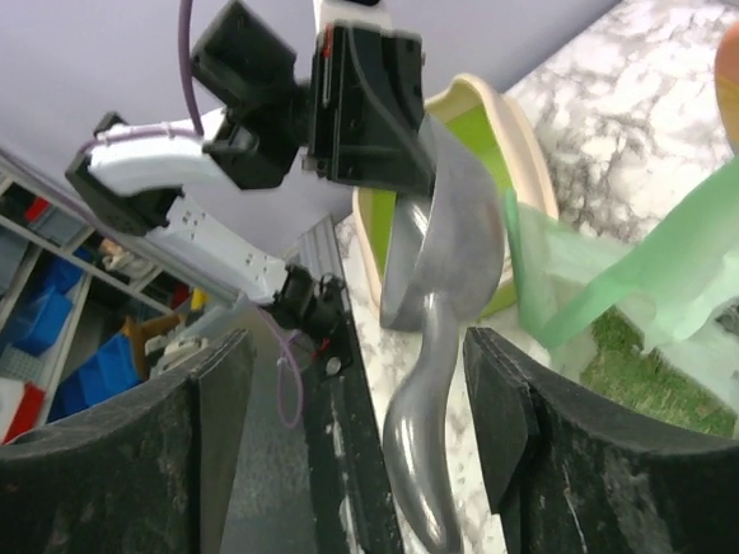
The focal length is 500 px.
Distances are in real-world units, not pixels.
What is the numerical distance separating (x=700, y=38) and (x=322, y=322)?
2.253 ft

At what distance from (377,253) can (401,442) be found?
0.575 meters

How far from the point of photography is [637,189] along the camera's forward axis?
0.615 m

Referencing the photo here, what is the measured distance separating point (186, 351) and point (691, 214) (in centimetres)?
103.3

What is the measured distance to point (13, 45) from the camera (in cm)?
74.9

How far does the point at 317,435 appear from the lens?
748 millimetres

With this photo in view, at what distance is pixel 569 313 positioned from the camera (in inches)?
10.92

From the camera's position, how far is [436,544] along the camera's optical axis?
131mm

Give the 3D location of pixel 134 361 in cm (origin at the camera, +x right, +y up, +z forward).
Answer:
(-109.5, -39.3, 234.9)

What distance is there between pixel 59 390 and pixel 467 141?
2428 millimetres

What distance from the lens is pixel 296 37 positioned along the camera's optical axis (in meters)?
0.810

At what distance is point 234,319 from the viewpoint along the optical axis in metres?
1.093

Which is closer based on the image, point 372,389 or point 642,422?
point 642,422

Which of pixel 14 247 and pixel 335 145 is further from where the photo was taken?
pixel 14 247

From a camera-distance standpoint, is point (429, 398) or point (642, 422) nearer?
point (642, 422)

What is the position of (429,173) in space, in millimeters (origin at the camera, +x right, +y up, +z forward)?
(33, 57, 277)

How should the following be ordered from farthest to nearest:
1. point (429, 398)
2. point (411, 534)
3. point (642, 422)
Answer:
point (411, 534), point (429, 398), point (642, 422)

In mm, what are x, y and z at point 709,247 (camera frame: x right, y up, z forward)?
(205, 18, 294)

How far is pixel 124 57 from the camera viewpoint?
786mm

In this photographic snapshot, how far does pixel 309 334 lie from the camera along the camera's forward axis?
32.46 inches

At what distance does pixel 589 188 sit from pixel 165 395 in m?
0.677

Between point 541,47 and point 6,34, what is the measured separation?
856 millimetres

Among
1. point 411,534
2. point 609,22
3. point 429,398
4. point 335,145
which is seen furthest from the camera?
point 609,22
